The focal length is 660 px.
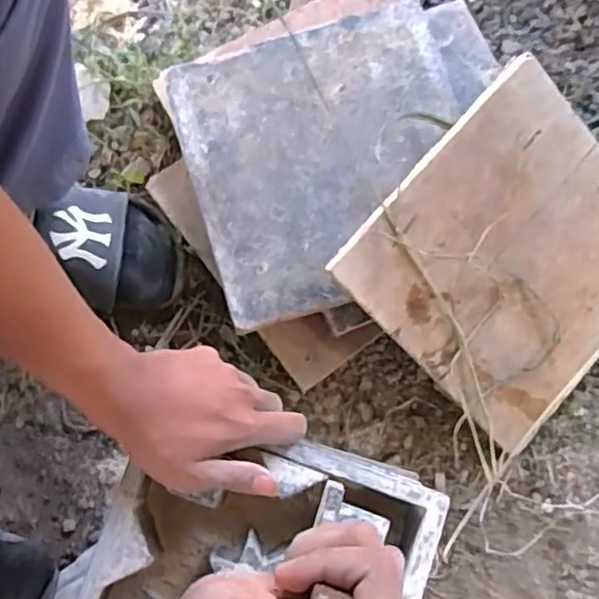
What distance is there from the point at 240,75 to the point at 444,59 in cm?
18.7

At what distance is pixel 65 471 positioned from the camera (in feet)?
2.02

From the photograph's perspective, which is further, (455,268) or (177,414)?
(455,268)

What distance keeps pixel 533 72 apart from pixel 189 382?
368mm

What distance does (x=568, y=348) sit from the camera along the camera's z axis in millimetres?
600

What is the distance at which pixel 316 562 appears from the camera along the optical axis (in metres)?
0.26

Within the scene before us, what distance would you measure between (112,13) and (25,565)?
1.779ft

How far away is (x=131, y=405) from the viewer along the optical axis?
44.0cm

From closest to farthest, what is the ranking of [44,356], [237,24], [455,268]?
[44,356], [455,268], [237,24]

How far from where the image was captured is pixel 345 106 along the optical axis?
59.3 centimetres

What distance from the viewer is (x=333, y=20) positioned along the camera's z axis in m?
0.61

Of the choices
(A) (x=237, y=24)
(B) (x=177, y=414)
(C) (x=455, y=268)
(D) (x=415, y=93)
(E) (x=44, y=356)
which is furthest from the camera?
(A) (x=237, y=24)

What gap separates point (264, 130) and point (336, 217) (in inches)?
3.99

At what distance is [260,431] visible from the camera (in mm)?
462

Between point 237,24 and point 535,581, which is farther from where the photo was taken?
point 237,24

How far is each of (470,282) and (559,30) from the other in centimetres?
31.9

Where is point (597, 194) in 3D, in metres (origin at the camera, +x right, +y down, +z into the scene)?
(0.255, -0.090, 0.581)

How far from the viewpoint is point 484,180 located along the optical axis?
21.41 inches

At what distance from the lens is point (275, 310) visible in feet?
1.85

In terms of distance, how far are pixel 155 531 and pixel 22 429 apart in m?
0.19

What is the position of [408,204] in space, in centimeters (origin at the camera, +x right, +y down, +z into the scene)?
(8.5, -7.4, 52.5)

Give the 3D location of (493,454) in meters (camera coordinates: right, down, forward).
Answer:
(0.169, 0.136, 0.585)

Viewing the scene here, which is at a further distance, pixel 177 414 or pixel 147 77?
pixel 147 77
